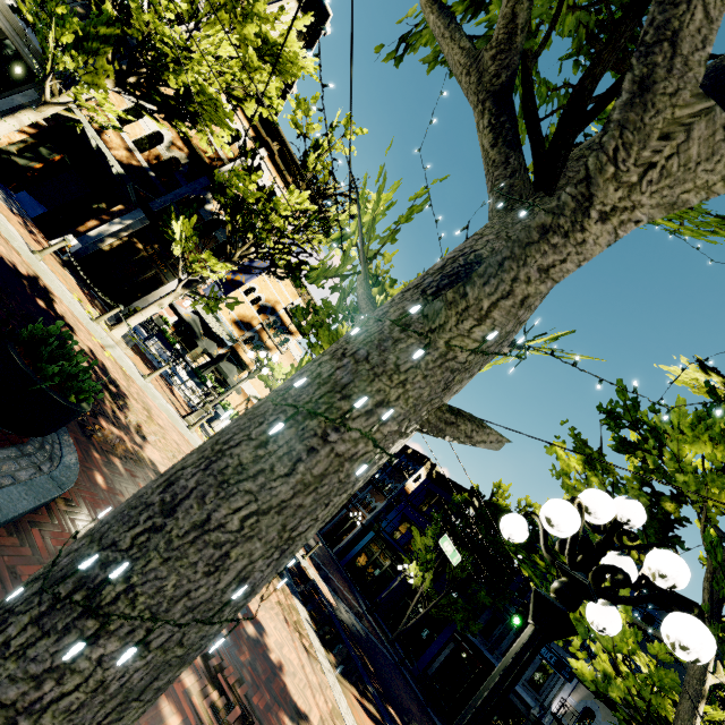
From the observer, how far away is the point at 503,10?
1.08 metres

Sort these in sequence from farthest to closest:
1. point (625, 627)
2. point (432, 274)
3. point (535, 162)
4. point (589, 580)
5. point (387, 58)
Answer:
point (625, 627)
point (589, 580)
point (387, 58)
point (535, 162)
point (432, 274)

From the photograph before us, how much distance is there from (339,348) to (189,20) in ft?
46.6

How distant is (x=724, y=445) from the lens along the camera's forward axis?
408 centimetres

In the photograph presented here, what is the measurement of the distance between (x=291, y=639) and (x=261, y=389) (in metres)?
30.5

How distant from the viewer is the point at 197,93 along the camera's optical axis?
10172 mm

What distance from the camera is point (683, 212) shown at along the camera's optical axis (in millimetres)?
2854

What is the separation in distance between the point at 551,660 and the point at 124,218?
2238 centimetres

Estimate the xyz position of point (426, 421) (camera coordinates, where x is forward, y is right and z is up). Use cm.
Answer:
(86, 15, -14)

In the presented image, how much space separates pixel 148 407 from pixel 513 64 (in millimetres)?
10569

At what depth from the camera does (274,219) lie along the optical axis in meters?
11.3

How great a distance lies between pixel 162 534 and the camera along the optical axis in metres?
0.61

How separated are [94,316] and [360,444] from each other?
12.6m

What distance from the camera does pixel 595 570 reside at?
2.67 m

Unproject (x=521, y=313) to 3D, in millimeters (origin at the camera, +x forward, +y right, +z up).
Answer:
(945, 415, 129)

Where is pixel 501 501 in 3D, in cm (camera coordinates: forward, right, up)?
(2164, 828, -828)

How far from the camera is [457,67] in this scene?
1.24 m

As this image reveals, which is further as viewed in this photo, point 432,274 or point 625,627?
point 625,627

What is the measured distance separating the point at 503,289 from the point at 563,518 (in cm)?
230

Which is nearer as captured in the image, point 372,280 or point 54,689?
point 54,689

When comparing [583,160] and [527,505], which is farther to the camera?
[527,505]

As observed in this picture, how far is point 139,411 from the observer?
27.7 ft

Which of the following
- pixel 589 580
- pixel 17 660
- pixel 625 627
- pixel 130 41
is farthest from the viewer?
pixel 130 41
